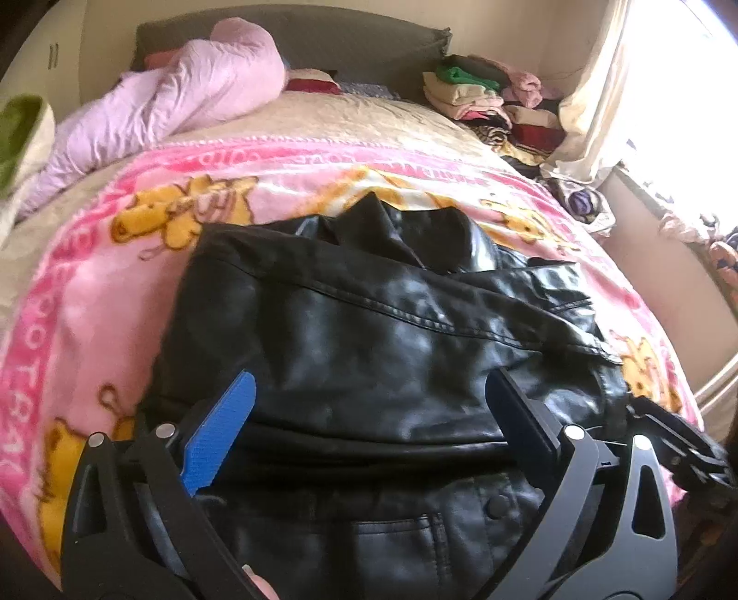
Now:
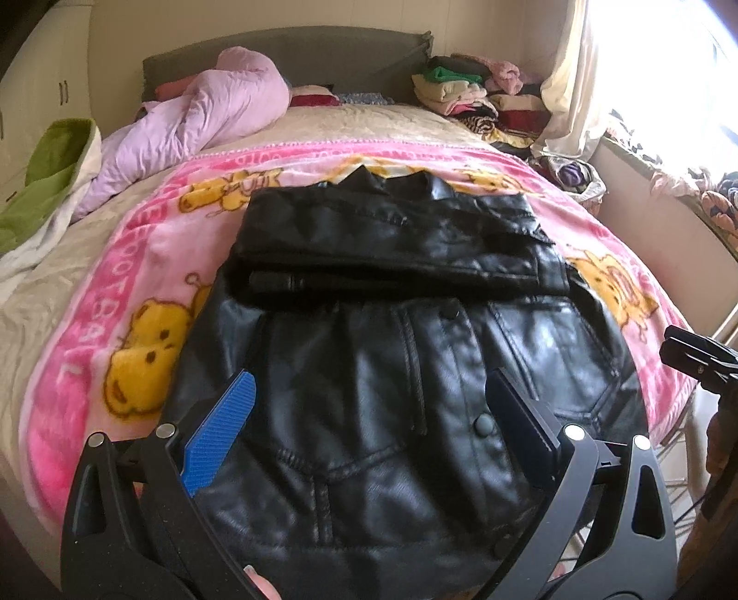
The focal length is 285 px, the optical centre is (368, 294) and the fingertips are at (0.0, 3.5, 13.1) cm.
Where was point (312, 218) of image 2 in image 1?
[290, 322]
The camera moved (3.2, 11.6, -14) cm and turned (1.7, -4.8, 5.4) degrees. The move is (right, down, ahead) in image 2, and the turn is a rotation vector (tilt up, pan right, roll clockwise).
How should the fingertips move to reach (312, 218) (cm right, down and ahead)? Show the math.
Match in image 1: (290, 322)
Lens distortion: small
Without the rotation = (290, 322) rotated by (-1.7, 4.8, -5.4) degrees = (318, 336)
Shift in y = 336 − 218 = 118 px
Pixels from centre = 336 − 294 = 42 px
Depth = (focal length × move down − pixels from centre × move ahead) ÷ shift = (285 × 11.6 − 42 × (-14)) ÷ 118 = (3306 − (-588)) ÷ 118 = 3894 ÷ 118 = 33.0 cm
Right of the camera ≈ -6.8 cm
Down from the camera ≈ -9.1 cm
Offset = (right, down, depth) − fingertips = (-6.8, -9.1, 33.0) − (0.0, 3.5, 13.1) = (-6.8, -12.6, 19.9) cm
Between the fingers? no
